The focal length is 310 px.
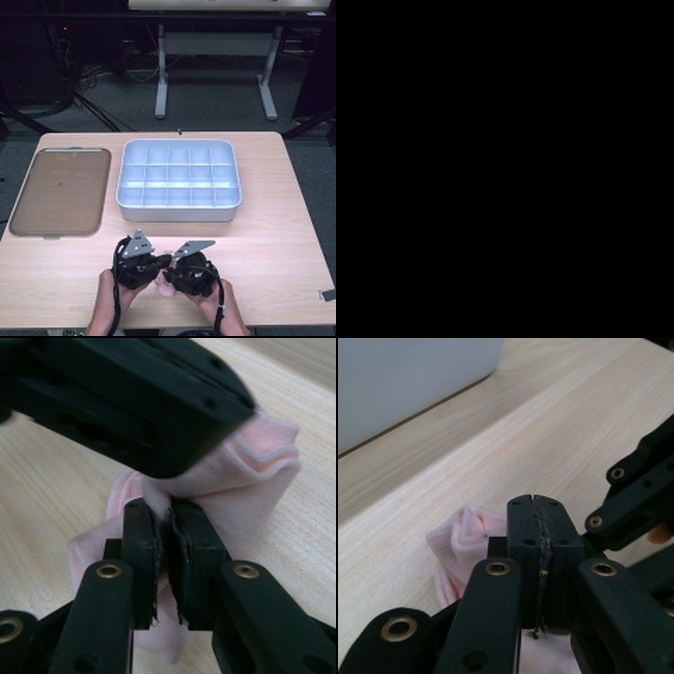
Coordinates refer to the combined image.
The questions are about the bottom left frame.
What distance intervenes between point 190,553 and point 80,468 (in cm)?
9.7

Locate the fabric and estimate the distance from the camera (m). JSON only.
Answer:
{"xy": [250, 478], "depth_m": 0.090}

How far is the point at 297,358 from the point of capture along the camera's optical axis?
16.2cm

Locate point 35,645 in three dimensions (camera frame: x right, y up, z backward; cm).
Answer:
(-2.3, -2.4, -5.0)

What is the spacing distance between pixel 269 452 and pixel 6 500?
0.407 feet

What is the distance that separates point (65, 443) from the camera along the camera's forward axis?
0.156 m

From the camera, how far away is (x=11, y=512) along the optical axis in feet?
0.469

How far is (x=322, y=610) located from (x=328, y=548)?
0.077 feet

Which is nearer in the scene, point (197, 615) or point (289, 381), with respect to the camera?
point (197, 615)

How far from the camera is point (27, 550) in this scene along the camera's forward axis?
135 mm

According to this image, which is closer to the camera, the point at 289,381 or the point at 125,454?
the point at 125,454

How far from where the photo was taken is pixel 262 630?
0.168 ft

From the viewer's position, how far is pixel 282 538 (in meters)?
0.127

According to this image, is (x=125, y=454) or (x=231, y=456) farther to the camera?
(x=231, y=456)

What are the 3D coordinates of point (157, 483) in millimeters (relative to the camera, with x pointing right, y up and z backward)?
(-4, 7, -94)

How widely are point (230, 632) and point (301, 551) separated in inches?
2.86

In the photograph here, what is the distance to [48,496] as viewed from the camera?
145 mm

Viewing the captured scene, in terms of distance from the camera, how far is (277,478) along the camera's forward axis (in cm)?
9.4
